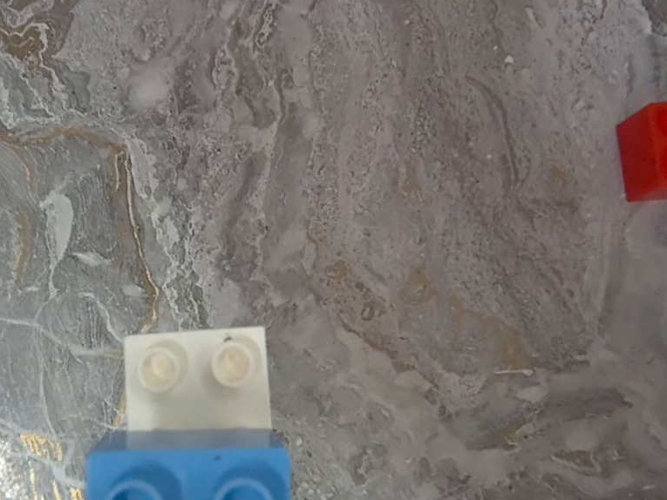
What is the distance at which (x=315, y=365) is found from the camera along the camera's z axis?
24.4cm

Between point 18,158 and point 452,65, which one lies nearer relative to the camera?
point 18,158

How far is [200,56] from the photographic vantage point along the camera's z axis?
0.27 meters

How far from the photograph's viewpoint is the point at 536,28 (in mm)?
297

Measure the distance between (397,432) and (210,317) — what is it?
89mm

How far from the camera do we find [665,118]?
27.0cm

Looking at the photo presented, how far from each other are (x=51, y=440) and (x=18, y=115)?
13.3 centimetres

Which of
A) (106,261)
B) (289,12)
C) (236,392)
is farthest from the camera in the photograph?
(289,12)

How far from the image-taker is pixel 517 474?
251 mm

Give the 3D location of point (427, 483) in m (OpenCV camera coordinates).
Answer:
(0.036, 0.089, 0.243)

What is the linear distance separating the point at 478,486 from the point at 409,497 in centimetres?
2.8

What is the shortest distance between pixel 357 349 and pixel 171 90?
13.3 centimetres

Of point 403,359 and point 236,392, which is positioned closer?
point 236,392

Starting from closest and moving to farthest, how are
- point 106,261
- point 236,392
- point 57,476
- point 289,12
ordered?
point 236,392
point 57,476
point 106,261
point 289,12

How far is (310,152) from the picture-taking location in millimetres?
265

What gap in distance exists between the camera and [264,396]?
102 mm

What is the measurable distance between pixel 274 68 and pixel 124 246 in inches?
3.91

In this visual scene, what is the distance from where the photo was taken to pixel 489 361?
259 mm

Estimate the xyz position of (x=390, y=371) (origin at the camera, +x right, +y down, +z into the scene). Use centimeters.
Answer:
(2.1, 4.8, 25.0)

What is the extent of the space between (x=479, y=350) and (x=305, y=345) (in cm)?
7.2

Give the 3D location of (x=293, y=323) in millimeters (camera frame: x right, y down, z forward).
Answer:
(-18, 29, 246)

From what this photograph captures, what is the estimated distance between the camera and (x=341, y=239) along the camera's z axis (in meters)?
0.26

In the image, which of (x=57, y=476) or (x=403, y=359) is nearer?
(x=57, y=476)
